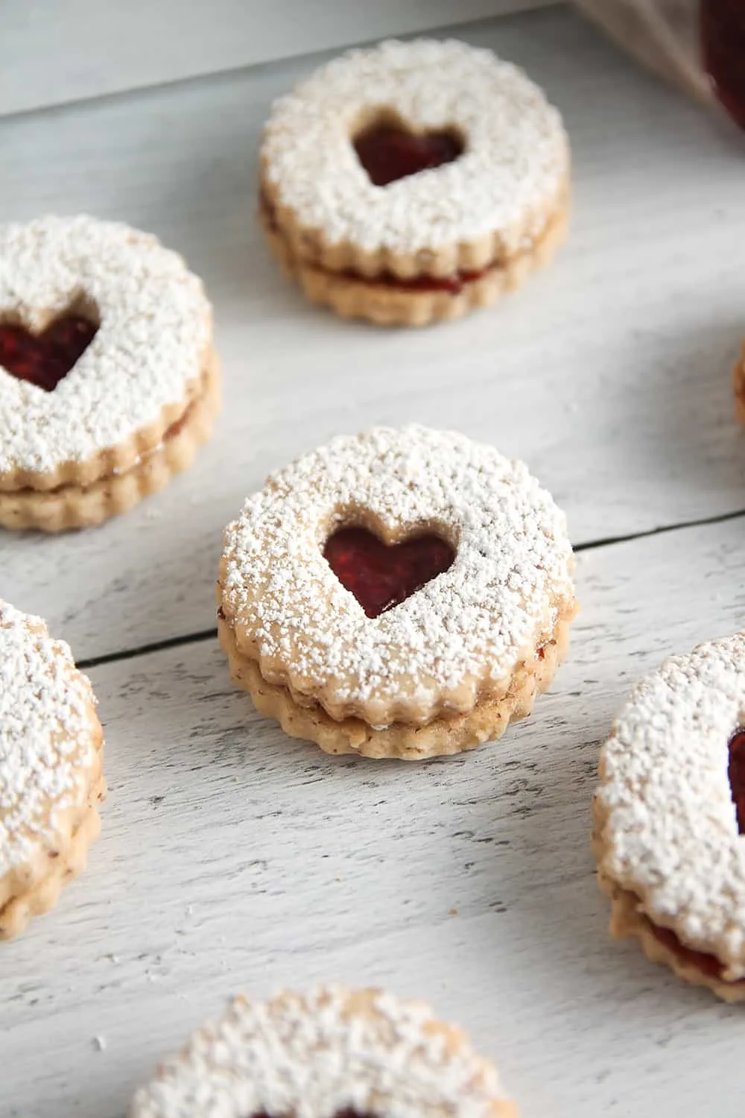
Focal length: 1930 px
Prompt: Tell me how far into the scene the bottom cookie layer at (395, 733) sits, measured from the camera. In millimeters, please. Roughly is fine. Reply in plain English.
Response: Approximately 320 mm.

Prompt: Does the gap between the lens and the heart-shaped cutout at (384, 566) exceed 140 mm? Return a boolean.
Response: True

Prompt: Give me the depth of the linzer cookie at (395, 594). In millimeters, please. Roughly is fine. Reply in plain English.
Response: About 332 mm.

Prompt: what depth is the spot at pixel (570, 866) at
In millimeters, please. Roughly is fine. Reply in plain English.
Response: Looks like 315 mm.

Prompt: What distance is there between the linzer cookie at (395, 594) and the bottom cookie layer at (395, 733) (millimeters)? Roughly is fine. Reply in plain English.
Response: Roughly 26 mm in a straight line.

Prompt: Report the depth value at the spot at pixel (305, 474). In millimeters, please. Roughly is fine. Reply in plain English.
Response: 341 mm from the camera.

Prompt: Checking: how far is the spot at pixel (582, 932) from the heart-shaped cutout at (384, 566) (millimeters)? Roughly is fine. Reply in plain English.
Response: It comes to 72 mm.

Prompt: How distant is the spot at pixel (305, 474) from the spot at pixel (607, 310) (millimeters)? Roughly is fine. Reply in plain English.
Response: Estimated: 82 mm.

